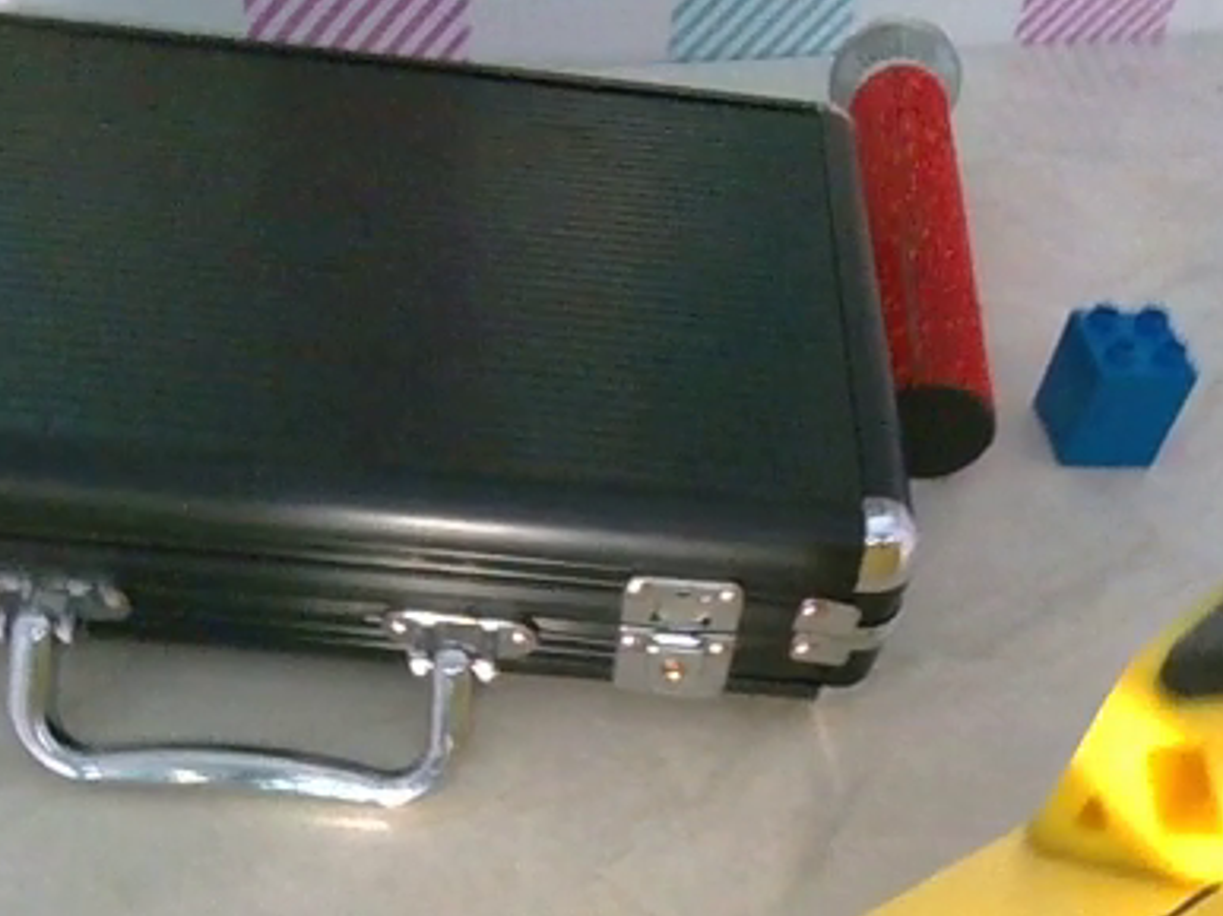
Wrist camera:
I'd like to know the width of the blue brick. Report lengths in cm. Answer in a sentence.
I'd estimate 4.2 centimeters.
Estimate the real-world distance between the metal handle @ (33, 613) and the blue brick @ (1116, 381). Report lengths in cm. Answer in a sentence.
That's roughly 30.3 centimeters.
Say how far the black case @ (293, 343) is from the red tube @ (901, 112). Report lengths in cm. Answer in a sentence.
They're about 26.4 centimeters apart.
